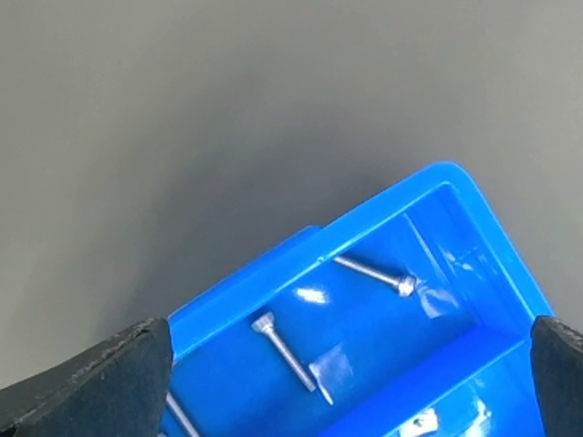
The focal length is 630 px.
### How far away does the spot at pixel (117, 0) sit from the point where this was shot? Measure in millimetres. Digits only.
331

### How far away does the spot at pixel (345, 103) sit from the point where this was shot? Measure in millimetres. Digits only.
337

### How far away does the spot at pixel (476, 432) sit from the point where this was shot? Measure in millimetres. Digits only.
325

